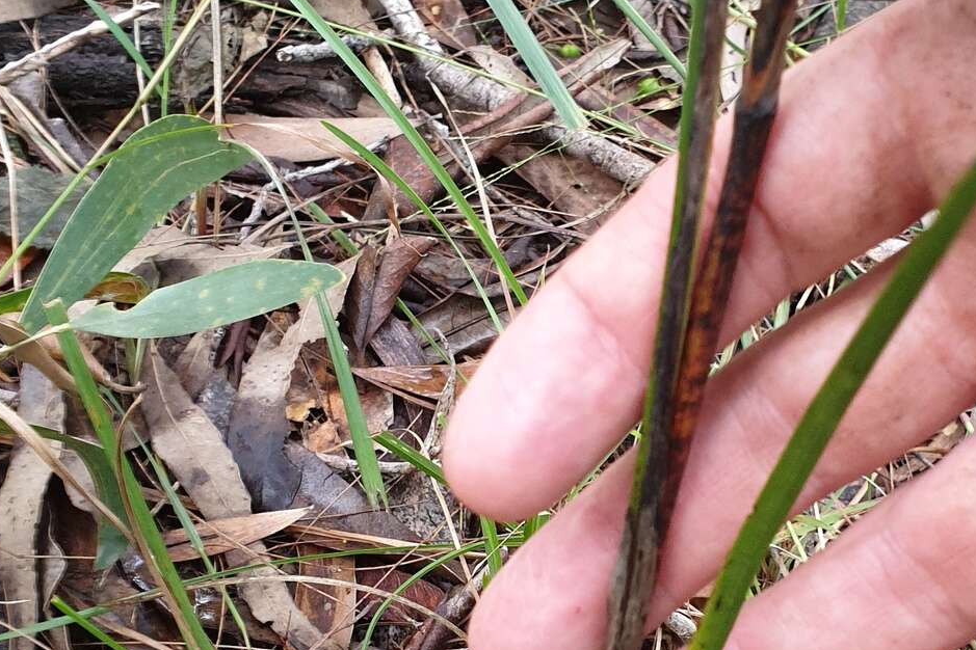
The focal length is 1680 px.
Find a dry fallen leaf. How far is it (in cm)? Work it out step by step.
Location: (214, 488)
Endpoints: (147, 356), (299, 646)
Size in the image = sqrt((299 - 147)^2 + (646 - 356)^2) = 327 px
Physical size: about 6.1 cm
Depth = focal length * physical size / size in the image = 1680 * 6.1 / 327 = 31.3 cm
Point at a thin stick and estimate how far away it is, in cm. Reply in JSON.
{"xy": [623, 593], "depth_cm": 23.0}
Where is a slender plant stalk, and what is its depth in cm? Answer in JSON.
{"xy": [774, 520], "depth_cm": 19.6}
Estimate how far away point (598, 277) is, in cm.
25.1
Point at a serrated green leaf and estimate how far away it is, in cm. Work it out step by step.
Location: (210, 299)
Endpoints: (74, 327), (342, 272)
Size in the image = sqrt((342 - 74)^2 + (327 - 272)^2) = 274 px
Physical size: about 4.3 cm
Depth = focal length * physical size / size in the image = 1680 * 4.3 / 274 = 26.4 cm
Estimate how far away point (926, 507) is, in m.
0.270
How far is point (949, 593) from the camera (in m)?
0.271
